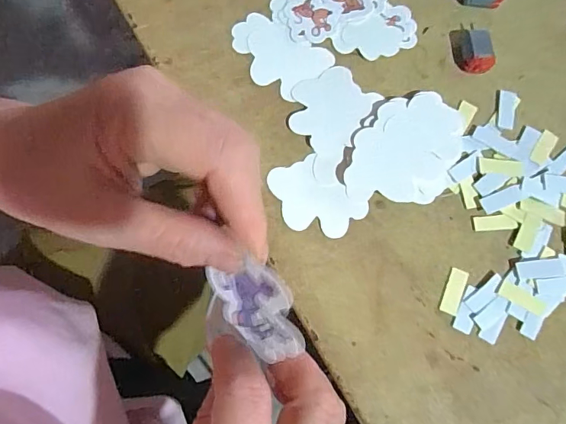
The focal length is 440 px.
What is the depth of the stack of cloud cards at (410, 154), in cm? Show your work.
Edges: (352, 151), (462, 151)
Actual size ≈ 7.2 cm
Apparent size = 462 - 352 = 110 px
Depth = focal length × actual size / apparent size = 440 × 7.2 / 110 = 28.8 cm
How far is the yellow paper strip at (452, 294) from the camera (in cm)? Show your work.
Edges: (461, 270), (447, 313)
Actual size ≈ 2.8 cm
Apparent size = √((461 - 447)² + (313 - 270)²) = 45 px
Depth = focal length × actual size / apparent size = 440 × 2.8 / 45 = 27.4 cm
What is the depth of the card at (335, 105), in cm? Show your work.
Edges: (347, 68), (294, 133)
Actual size ≈ 5.6 cm
Apparent size = √((347 - 294)² + (133 - 68)²) = 84 px
Depth = focal length × actual size / apparent size = 440 × 5.6 / 84 = 29.3 cm
